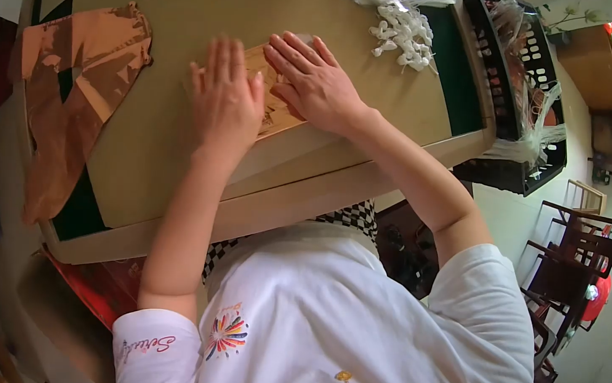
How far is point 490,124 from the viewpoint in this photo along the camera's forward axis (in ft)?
1.361

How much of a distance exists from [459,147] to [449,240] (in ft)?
0.687

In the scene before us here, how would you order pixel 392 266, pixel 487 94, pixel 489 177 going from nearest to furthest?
1. pixel 487 94
2. pixel 489 177
3. pixel 392 266

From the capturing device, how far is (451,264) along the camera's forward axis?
9.56 inches

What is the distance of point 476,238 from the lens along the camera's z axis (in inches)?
10.36

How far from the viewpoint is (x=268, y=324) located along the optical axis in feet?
0.820

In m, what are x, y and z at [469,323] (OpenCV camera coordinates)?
(0.157, 0.125, 0.184)

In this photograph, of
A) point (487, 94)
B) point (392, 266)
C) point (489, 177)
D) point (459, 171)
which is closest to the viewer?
point (487, 94)

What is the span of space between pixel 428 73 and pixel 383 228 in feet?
1.873

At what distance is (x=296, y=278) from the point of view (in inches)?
12.58

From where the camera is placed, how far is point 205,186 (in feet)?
0.897

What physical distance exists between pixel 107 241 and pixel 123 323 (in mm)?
159

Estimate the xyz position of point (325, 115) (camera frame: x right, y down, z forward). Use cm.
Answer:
(2.6, -9.5, 31.5)

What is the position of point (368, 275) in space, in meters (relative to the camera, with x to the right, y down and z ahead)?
(0.077, 0.100, 0.294)

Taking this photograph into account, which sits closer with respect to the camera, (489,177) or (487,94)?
(487,94)

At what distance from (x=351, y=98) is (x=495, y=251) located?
0.255m

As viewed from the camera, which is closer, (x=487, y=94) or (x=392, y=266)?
(x=487, y=94)

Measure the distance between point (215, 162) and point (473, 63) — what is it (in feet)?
1.632

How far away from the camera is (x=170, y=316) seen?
240 millimetres

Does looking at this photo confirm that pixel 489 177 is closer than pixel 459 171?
Yes

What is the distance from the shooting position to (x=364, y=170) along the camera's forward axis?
0.375m

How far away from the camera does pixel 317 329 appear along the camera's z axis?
0.241 metres

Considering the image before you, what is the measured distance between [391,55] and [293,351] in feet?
1.365
